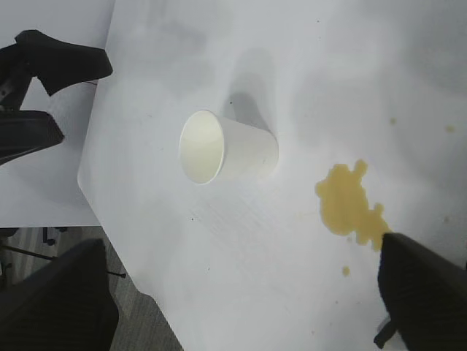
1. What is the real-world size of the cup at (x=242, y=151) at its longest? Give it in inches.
around 4 in
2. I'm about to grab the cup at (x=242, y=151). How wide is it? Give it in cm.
around 5 cm
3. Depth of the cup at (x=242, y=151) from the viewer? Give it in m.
around 0.33 m
